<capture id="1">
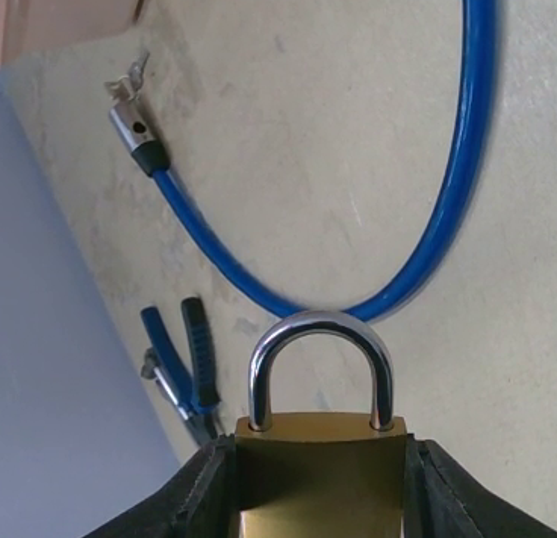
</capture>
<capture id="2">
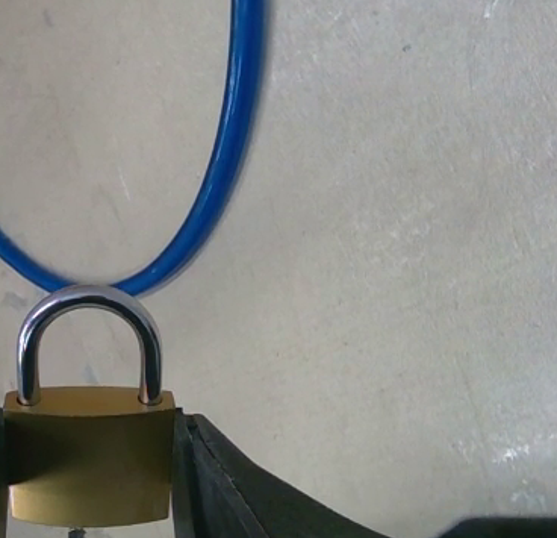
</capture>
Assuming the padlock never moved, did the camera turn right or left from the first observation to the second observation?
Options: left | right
right
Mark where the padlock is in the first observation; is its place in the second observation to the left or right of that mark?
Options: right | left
left
